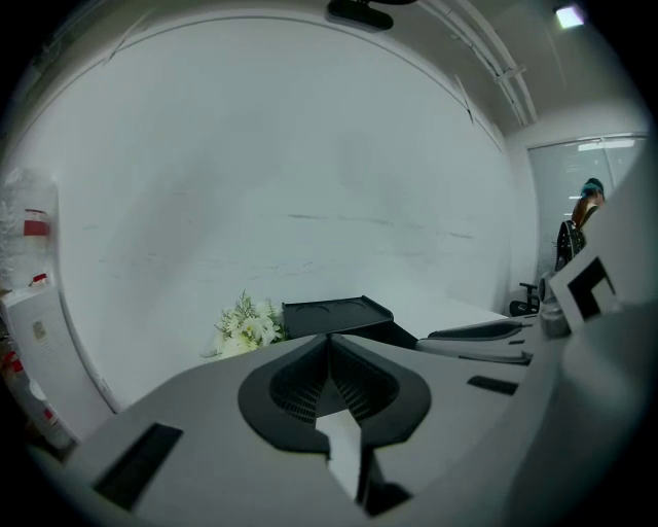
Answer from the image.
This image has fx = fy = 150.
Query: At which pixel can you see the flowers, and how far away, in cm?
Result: (245, 328), 23.6 cm
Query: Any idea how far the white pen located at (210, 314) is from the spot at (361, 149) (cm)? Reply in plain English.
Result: I don't see a white pen.
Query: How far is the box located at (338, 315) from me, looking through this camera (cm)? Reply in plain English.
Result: It's 34.9 cm away.
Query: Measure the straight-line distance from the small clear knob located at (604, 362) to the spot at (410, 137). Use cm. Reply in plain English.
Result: I can't answer that: there isn't a small clear knob in the photo.
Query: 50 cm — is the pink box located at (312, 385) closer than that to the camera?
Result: This photo doesn't show any pink box.
